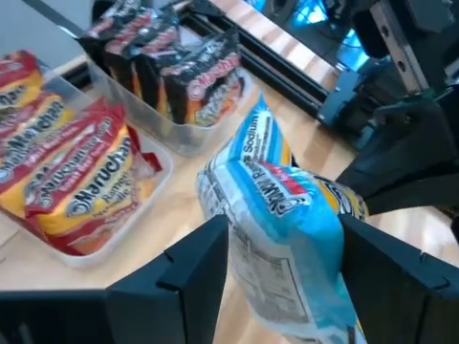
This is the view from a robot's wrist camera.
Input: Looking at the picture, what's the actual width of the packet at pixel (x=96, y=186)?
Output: 11.0 centimetres
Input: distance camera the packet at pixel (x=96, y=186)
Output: 27.4 centimetres
